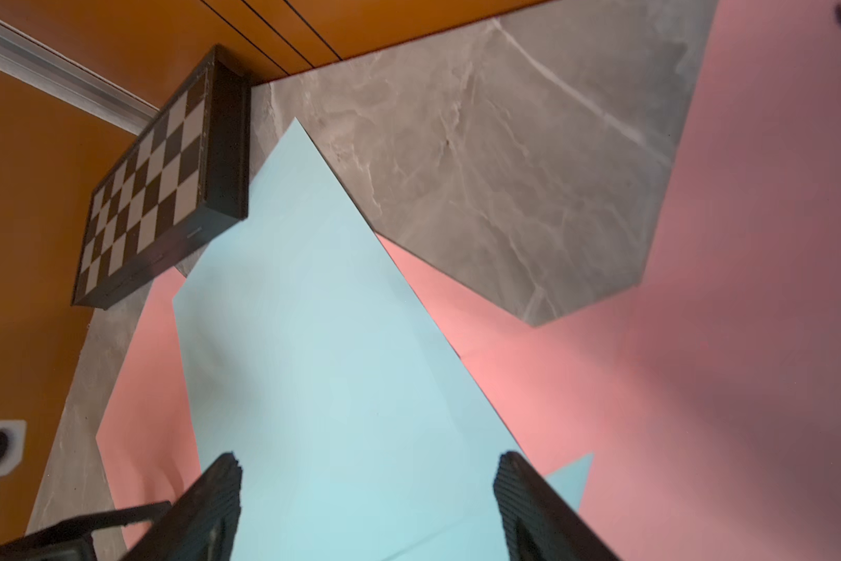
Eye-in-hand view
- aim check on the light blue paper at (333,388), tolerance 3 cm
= No
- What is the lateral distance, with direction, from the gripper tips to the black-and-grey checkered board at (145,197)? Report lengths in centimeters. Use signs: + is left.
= 22.9
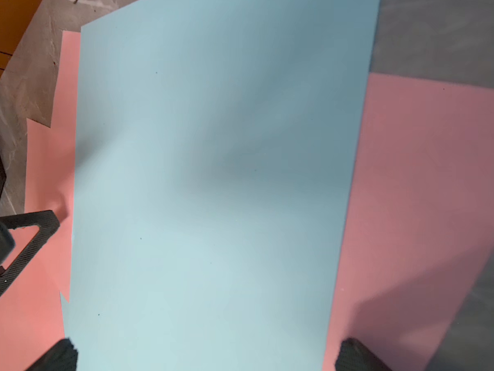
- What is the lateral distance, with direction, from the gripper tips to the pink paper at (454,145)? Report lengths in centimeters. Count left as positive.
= -7.3
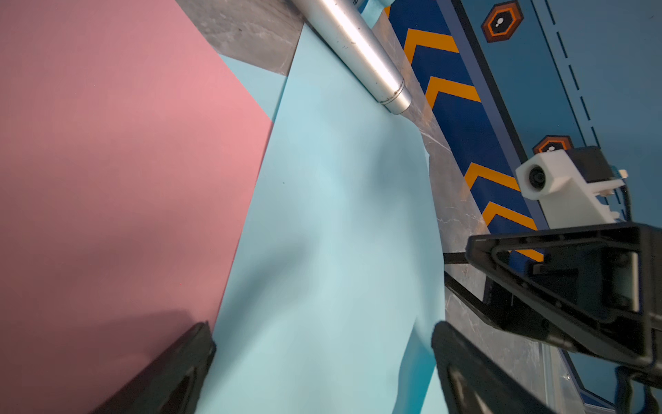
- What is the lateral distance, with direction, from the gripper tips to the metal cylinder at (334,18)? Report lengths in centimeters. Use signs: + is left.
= -0.9
